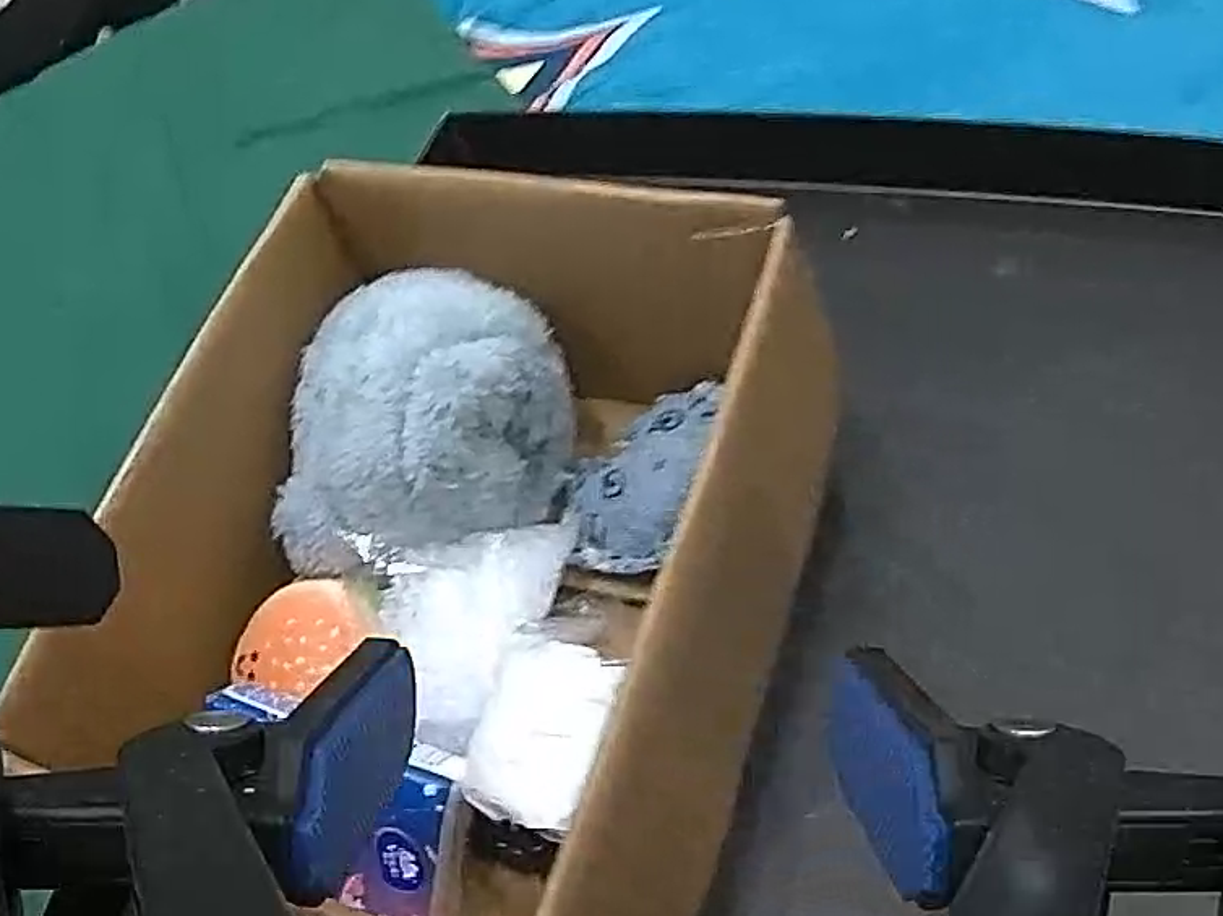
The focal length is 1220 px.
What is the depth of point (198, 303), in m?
0.499
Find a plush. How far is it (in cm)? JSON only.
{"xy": [437, 409], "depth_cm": 31.1}
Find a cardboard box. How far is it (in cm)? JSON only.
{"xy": [662, 292], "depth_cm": 34.9}
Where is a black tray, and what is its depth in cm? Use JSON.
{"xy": [1202, 438], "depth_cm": 34.6}
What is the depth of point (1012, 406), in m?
0.371
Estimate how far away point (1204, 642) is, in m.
0.310
